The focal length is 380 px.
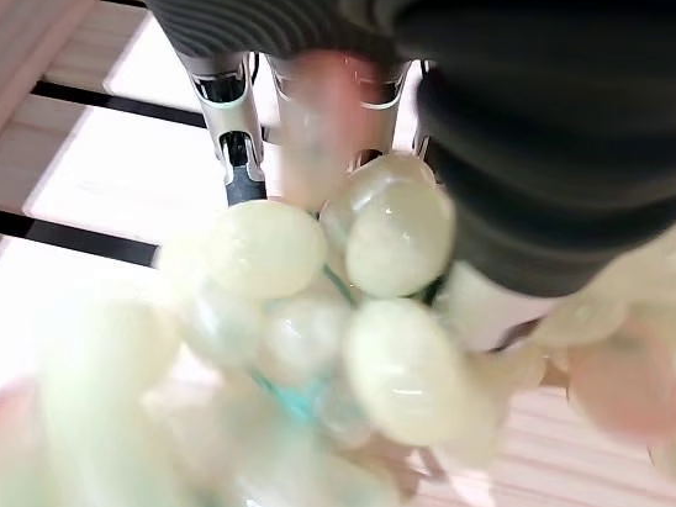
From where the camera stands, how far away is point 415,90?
0.205ft

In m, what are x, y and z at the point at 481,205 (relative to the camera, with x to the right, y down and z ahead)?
(0.023, -0.008, 0.063)

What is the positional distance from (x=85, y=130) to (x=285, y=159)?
87 mm

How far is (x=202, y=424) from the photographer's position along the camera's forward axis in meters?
0.116

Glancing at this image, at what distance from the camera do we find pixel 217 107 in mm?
119

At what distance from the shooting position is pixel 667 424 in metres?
0.114

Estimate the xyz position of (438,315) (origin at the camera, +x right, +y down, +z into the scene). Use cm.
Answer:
(2.4, 1.5, 9.4)

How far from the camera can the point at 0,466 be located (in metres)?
0.112

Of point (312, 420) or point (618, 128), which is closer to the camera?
point (618, 128)

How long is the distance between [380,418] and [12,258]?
0.463 feet

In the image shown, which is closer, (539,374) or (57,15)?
(539,374)

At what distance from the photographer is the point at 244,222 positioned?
100mm

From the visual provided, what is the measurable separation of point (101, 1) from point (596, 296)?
0.245 metres

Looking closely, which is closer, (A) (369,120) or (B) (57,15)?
(A) (369,120)

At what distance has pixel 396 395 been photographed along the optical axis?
91 millimetres

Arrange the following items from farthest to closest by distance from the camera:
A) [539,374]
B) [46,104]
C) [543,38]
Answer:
[46,104], [539,374], [543,38]

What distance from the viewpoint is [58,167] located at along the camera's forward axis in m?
0.155

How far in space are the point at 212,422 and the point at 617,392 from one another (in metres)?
0.124

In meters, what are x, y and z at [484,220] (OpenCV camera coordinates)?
(0.024, -0.006, 0.064)

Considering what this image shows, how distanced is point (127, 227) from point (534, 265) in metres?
0.136

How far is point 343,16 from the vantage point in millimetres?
63

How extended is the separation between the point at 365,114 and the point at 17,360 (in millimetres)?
141

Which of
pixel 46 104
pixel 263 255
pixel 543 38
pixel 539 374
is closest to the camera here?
pixel 543 38
